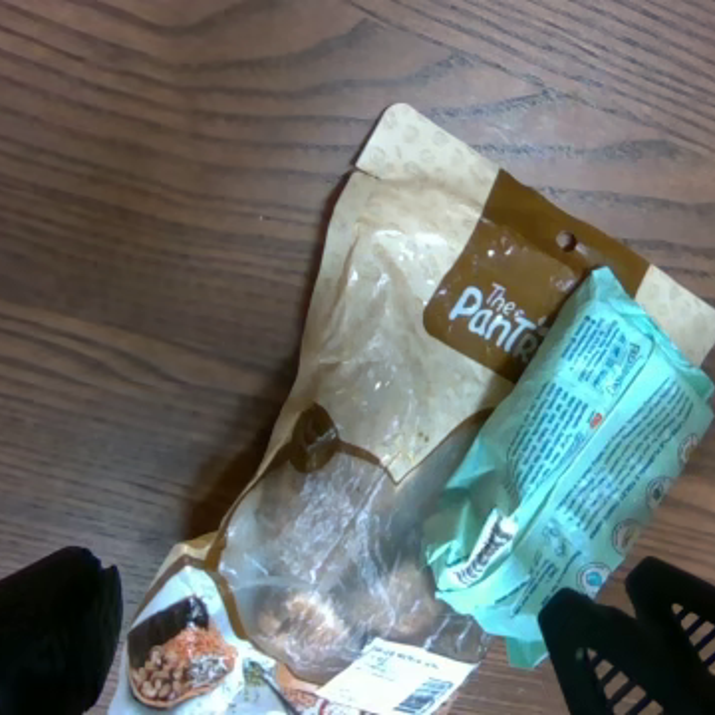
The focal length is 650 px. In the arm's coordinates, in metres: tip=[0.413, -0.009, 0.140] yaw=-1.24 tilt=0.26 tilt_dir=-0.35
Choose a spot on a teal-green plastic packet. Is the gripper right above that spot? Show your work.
Teal-green plastic packet: pixel (559, 485)
Spot straight below the gripper: (354, 372)
Error right in the image ≈ 0.066 m
Error up in the image ≈ -0.036 m
Image right, in the arm's axes = (cos(yaw), sin(yaw)) = (cos(-1.24), sin(-1.24)) = (0.325, -0.946)
Image up, in the arm's axes = (-sin(yaw), cos(yaw)) = (0.946, 0.325)
Move = error right × image right + error up × image up = 0.066 × (0.325, -0.946) + (-0.036) × (0.946, 0.325) = (-0.013, -0.074) m
New position = tip + move = (0.413, -0.009) + (-0.013, -0.074) = (0.400, -0.083) m
Length of the move = √((-0.013)² + (-0.074)²) = 0.075 m
Lined up (within 0.02 m)? 0.075 ≥ 0.02, so no
